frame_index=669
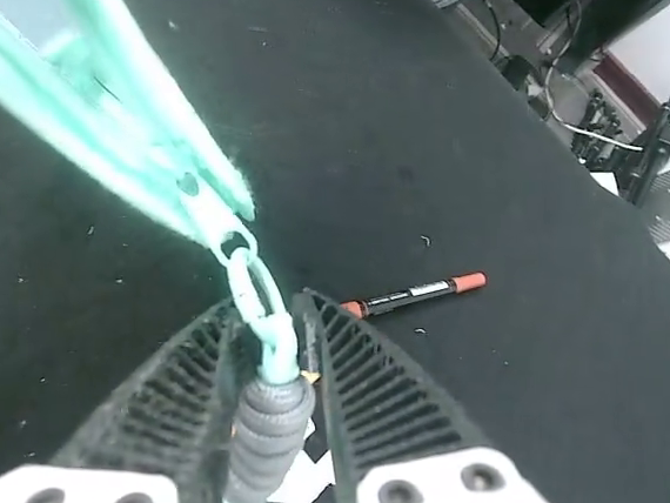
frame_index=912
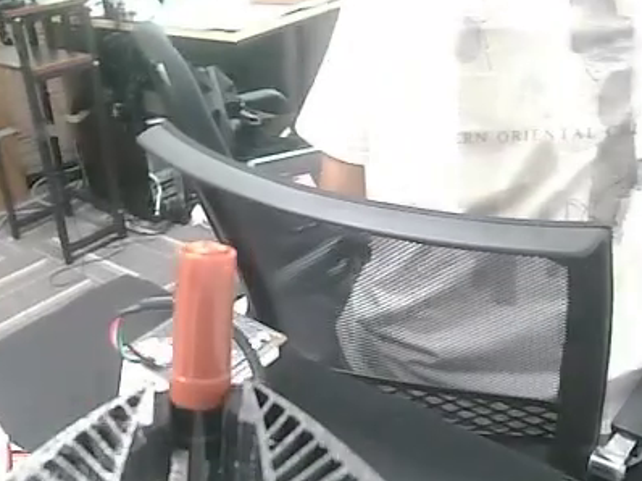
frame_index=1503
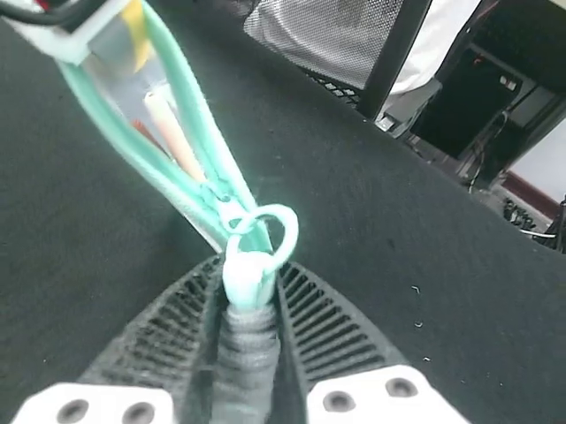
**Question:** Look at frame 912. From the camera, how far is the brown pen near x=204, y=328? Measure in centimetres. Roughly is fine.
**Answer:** It's 12 centimetres away.

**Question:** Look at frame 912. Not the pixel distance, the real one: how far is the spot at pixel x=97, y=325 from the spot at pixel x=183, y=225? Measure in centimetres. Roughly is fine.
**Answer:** About 177 centimetres.

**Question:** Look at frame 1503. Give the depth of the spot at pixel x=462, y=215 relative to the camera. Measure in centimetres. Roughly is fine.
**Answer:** Estimated at 45 centimetres.

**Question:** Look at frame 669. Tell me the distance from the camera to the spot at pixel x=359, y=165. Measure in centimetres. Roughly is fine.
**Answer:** It's 37 centimetres away.

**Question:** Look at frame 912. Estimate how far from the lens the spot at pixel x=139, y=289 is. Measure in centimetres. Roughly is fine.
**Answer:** 83 centimetres, roughly.

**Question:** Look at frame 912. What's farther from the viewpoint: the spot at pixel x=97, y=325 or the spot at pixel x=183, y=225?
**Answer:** Probably the spot at pixel x=183, y=225.

